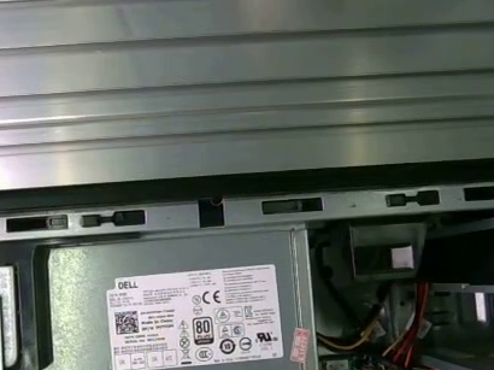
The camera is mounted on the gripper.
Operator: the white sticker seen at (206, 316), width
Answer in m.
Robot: Approx. 0.04 m.
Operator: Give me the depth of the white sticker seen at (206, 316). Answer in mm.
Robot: Approx. 216 mm.
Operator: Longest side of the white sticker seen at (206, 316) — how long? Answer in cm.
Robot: Approx. 8 cm.
